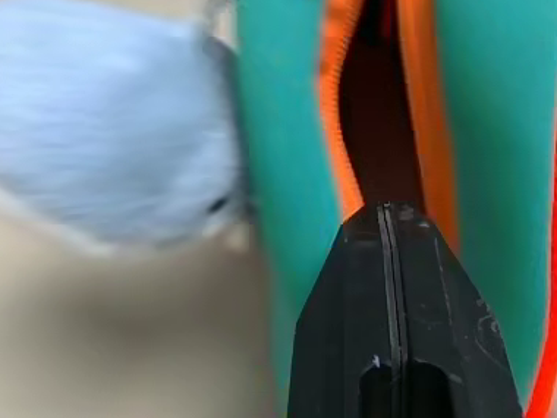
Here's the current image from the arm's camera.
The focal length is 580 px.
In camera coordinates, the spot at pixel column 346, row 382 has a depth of 7.3 centimeters.
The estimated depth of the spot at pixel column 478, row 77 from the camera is 12.4 centimeters.
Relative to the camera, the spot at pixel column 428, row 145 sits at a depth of 13.9 centimeters.
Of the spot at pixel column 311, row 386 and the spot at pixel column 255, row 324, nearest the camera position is the spot at pixel column 311, row 386.
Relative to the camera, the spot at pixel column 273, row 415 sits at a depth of 26.8 centimeters.
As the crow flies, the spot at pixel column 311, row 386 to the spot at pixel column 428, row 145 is 8.2 centimeters.
